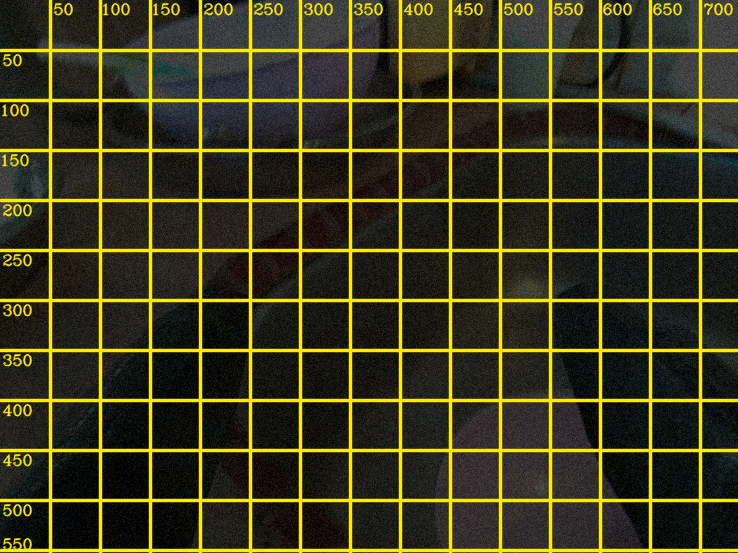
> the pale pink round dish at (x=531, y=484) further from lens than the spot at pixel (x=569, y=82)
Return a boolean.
False
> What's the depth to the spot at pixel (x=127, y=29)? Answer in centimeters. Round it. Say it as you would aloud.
Thirty-three centimetres.
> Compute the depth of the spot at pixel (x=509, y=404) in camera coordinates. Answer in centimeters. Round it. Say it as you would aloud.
Twenty-six centimetres.
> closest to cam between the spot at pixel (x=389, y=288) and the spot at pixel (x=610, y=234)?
The spot at pixel (x=389, y=288).
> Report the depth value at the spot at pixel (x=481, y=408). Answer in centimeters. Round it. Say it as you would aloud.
Twenty-nine centimetres.
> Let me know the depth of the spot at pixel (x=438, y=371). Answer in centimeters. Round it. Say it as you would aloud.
Thirty-one centimetres.
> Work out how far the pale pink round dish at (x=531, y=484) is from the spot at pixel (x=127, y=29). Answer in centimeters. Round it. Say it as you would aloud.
Forty centimetres.
